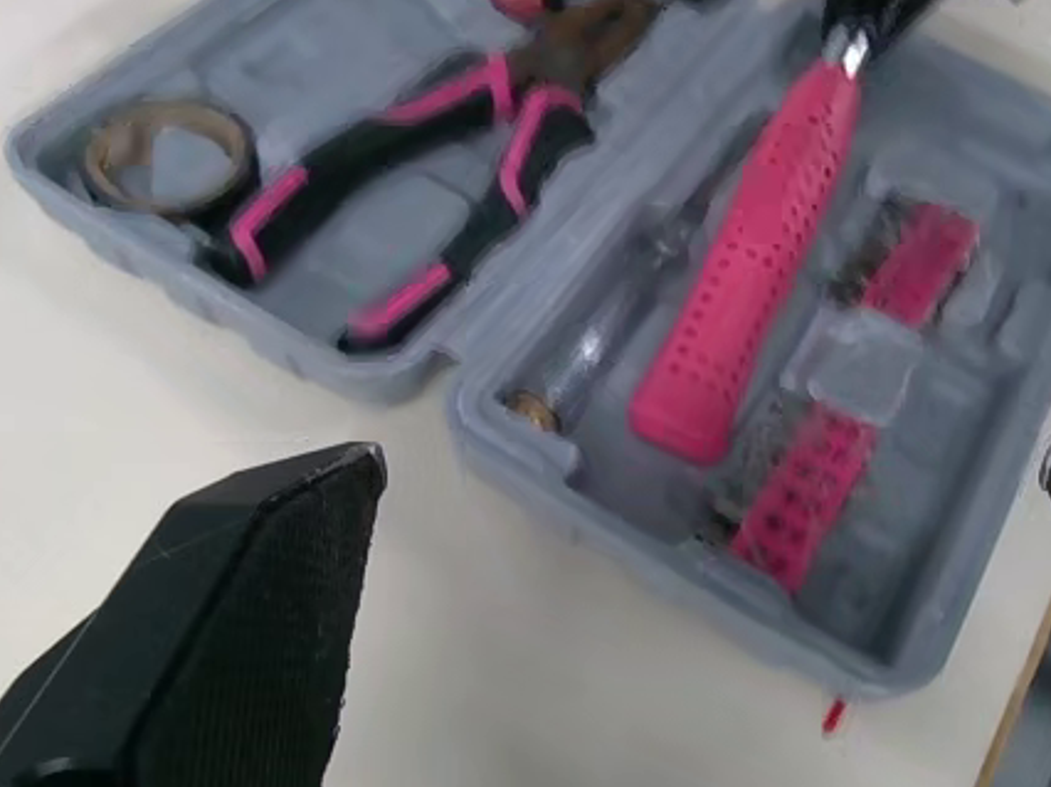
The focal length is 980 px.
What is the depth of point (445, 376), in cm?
23.5
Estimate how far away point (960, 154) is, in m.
0.294
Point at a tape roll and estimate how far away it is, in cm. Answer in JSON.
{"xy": [122, 144], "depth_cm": 24.9}
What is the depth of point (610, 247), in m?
0.248
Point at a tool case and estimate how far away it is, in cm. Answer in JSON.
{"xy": [304, 38], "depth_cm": 28.1}
